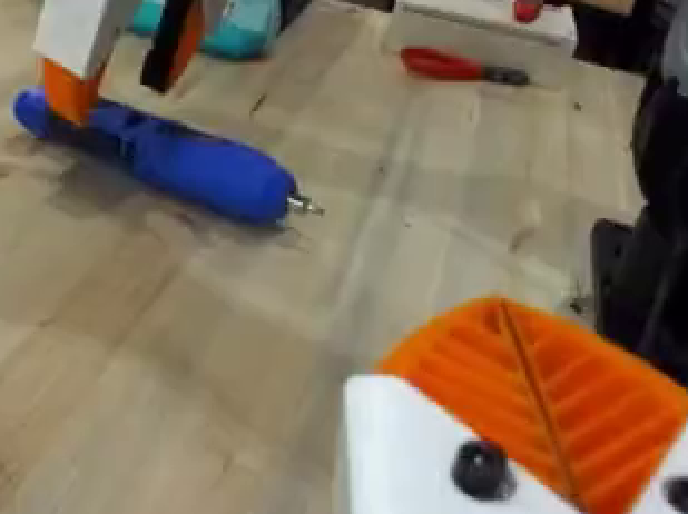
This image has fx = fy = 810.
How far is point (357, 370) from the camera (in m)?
0.420
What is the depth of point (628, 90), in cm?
84.4
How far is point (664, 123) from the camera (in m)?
0.411
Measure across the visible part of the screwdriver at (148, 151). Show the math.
Real size ≈ 22.2 cm
Edges: (13, 106), (321, 209)
Size in the image = √((321 - 13)² + (209 - 106)²) = 325 px
